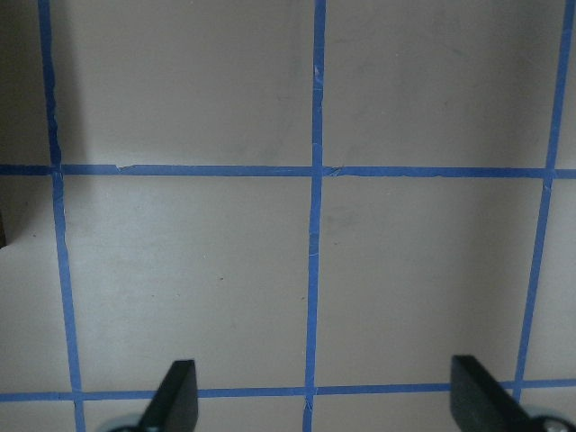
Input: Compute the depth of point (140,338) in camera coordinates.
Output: From the lens, point (140,338) is about 17 inches away.
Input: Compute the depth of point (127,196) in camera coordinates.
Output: From the lens, point (127,196) is about 16 inches away.
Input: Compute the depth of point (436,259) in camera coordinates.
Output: From the lens, point (436,259) is about 17 inches away.
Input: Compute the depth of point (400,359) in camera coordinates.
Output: From the lens, point (400,359) is about 18 inches away.
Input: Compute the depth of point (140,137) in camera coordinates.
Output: From the lens, point (140,137) is about 16 inches away.
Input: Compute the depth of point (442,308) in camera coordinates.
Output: From the lens, point (442,308) is about 18 inches away.
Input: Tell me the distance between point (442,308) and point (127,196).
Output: Straight-line distance, point (442,308) to point (127,196): 14 inches.
